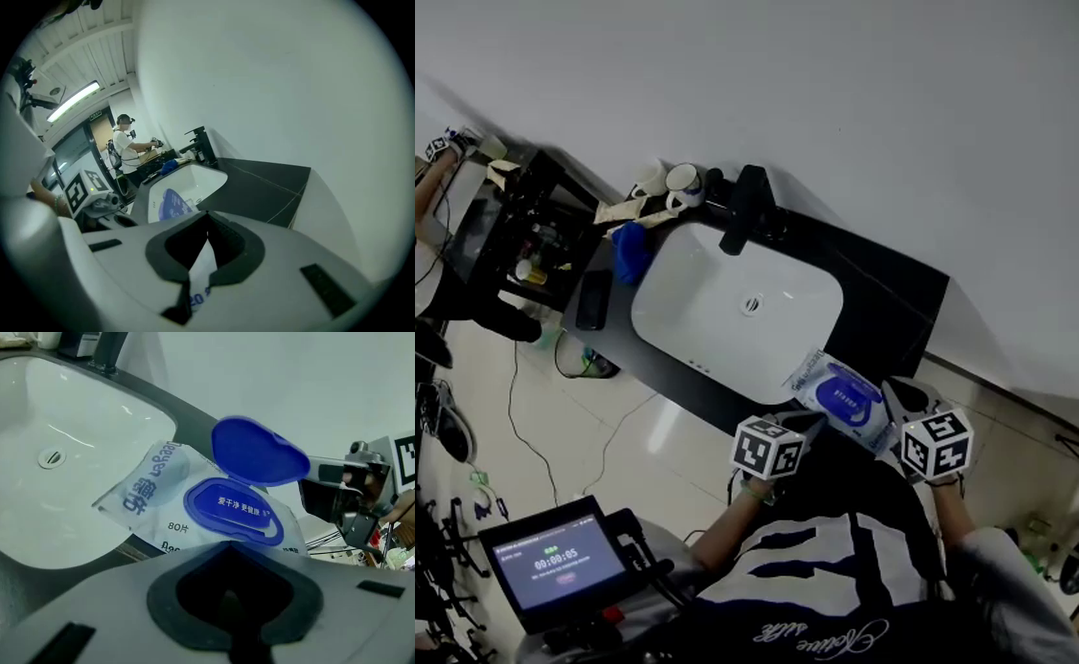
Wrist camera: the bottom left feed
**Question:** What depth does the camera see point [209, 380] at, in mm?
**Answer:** 272

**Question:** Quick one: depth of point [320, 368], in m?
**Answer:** 0.212

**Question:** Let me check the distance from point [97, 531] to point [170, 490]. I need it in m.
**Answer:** 0.060

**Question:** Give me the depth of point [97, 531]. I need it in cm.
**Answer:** 9.0

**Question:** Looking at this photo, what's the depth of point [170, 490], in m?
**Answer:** 0.113

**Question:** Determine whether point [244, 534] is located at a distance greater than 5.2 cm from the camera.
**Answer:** yes

